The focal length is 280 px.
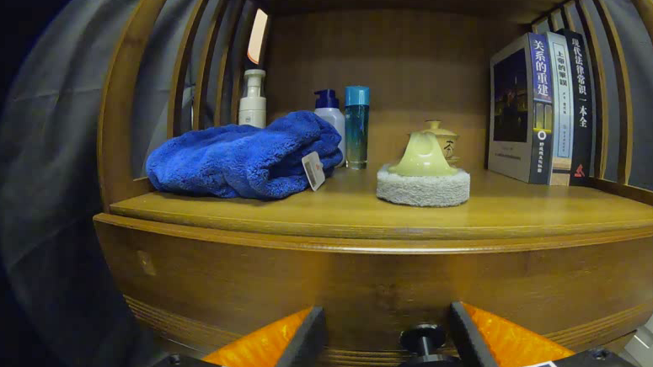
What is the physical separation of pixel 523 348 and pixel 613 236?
0.127 m

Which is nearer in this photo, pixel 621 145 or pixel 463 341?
pixel 463 341

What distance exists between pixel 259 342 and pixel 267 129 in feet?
0.662

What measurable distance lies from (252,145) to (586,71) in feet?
1.428

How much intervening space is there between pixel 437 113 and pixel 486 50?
19.3 cm

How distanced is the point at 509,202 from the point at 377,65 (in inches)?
15.70

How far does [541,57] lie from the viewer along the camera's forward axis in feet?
0.807

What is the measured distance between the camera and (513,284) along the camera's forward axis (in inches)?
4.75

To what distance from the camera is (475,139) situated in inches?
17.84

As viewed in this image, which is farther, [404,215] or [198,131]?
[198,131]

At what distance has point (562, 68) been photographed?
236mm

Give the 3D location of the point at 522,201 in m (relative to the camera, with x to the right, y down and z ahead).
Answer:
(0.165, 0.016, 0.191)

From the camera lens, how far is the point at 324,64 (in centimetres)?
49.3

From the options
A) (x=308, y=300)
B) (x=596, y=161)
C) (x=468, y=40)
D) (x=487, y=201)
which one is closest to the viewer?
(x=308, y=300)

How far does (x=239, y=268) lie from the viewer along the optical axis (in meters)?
0.153

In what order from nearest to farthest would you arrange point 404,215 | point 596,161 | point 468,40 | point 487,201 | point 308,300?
point 308,300, point 404,215, point 487,201, point 596,161, point 468,40

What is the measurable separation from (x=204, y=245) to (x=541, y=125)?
38.2 centimetres

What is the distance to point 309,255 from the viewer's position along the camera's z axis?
0.142 m

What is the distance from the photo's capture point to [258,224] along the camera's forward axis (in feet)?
0.544

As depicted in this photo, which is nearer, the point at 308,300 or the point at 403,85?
the point at 308,300

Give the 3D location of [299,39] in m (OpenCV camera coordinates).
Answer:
(-0.073, -0.337, 0.495)

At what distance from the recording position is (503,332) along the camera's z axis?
0.087 meters

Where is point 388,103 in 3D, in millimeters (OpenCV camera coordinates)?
(107, -170, 480)
